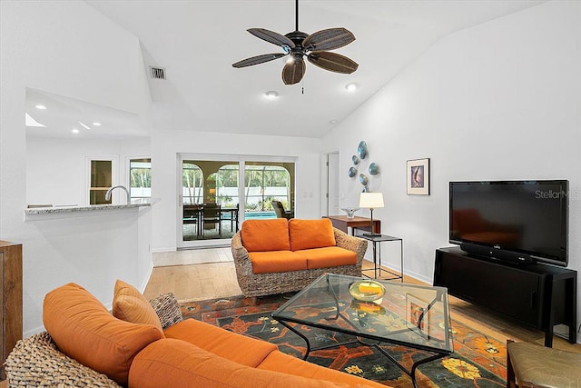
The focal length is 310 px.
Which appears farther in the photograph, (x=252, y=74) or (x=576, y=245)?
(x=252, y=74)

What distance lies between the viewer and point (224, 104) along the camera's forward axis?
17.9 ft

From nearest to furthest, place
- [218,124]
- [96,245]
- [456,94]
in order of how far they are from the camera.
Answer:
[96,245] → [456,94] → [218,124]

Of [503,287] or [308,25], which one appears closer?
[503,287]

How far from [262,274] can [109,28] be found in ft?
10.2

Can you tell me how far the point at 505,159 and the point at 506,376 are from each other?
2085 mm

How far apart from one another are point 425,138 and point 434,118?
0.28 meters

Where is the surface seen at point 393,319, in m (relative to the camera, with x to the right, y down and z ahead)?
(0.68, 0.83, 2.09)

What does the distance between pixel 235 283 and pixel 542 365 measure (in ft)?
10.8

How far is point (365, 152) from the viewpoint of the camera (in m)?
5.47

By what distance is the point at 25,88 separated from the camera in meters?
2.53

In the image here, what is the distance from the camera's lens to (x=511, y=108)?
3.17 m

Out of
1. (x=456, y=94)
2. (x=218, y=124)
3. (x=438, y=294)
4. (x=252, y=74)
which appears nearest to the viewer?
(x=438, y=294)

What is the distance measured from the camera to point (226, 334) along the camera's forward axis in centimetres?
173

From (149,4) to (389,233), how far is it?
4286mm

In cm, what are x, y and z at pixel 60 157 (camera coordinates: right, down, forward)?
(-416, -66, 568)

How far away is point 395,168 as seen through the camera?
4809mm

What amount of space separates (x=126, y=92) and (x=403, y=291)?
356cm

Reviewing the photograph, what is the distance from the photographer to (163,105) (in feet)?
17.6

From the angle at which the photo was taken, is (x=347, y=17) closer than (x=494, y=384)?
No

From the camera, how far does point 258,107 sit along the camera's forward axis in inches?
223

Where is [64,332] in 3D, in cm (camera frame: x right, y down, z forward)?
(-77, 47, 107)

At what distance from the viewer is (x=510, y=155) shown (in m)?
3.18
